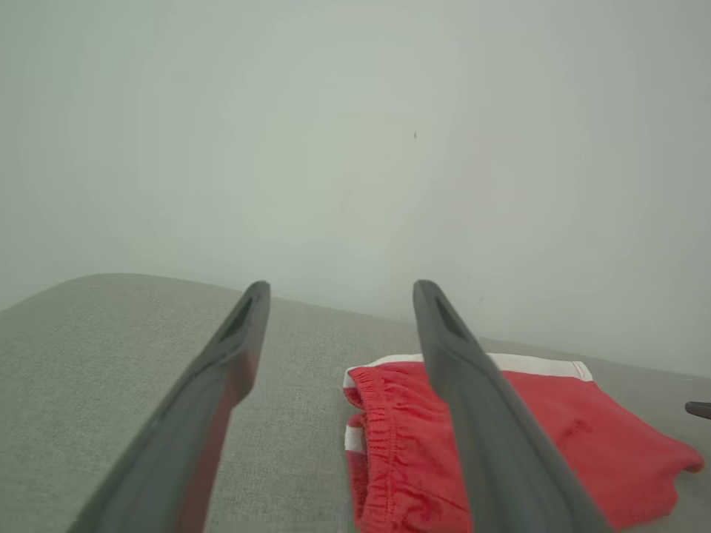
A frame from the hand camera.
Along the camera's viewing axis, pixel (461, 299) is 66 centimetres out.
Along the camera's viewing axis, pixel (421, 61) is 54 centimetres out.
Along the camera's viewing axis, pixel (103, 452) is 22 centimetres out.
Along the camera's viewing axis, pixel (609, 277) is 64 centimetres out.
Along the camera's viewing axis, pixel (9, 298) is 65 centimetres out.
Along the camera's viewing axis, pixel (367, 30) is 53 centimetres out.
